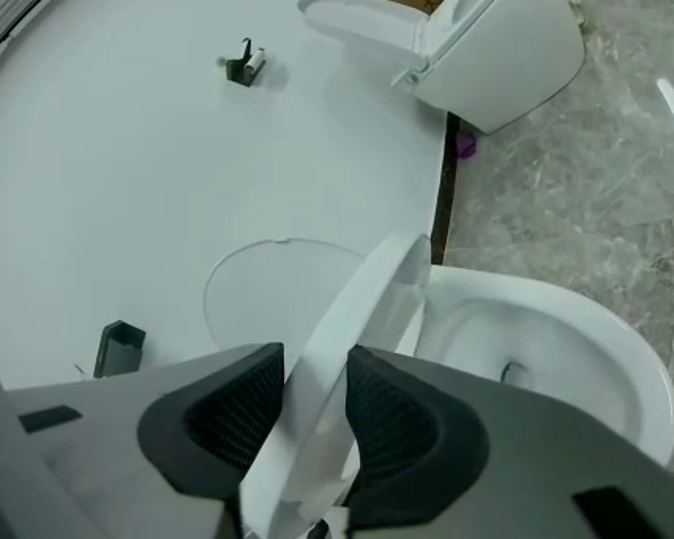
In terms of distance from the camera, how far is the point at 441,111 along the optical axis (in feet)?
3.502

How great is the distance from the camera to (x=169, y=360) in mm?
668

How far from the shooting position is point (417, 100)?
101.3cm

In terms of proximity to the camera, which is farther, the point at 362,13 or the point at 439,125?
the point at 439,125

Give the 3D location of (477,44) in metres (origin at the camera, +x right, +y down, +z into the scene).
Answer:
(0.480, -0.694, 0.501)

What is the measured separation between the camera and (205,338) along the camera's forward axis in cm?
71.2

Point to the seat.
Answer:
(354,311)

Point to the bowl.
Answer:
(565, 356)

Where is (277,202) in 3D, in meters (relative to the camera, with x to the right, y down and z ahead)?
(-0.209, -0.233, 0.786)

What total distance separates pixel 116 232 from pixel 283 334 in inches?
26.35

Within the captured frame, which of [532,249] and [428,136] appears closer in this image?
[532,249]

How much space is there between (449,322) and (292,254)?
342 millimetres

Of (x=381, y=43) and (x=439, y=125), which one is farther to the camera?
(x=439, y=125)

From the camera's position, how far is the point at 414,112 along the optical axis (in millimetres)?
1001

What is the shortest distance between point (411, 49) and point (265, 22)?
2.461 ft

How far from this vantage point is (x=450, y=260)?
98.2cm

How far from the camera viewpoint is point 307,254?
1.696ft

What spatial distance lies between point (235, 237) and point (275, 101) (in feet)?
1.865

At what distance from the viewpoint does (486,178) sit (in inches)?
34.57
